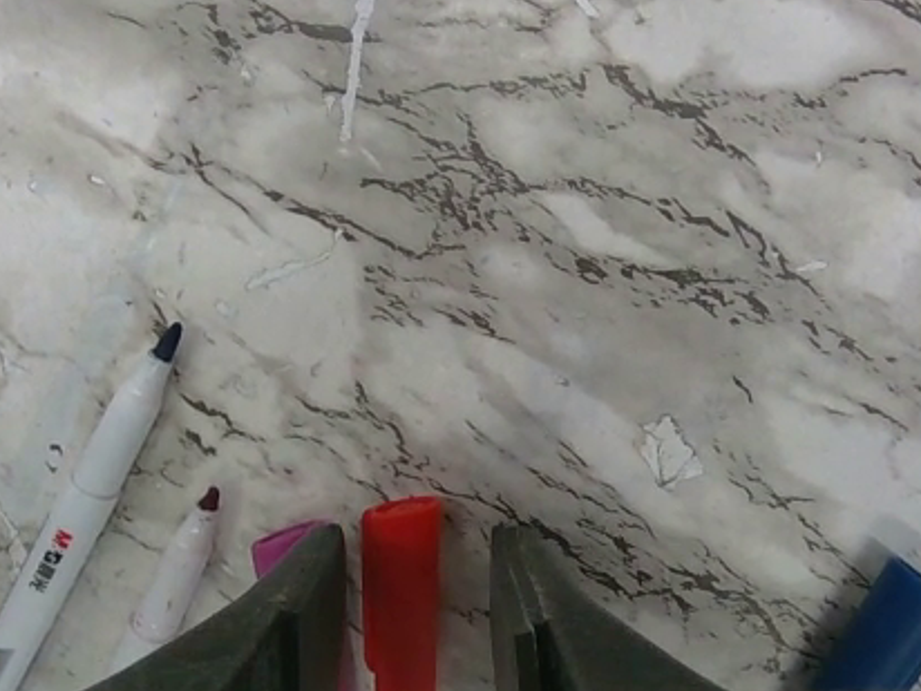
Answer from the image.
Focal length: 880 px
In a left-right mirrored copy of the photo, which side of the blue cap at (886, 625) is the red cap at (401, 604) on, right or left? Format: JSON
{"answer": "right"}
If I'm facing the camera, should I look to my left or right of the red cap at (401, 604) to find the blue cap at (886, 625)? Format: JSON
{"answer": "left"}
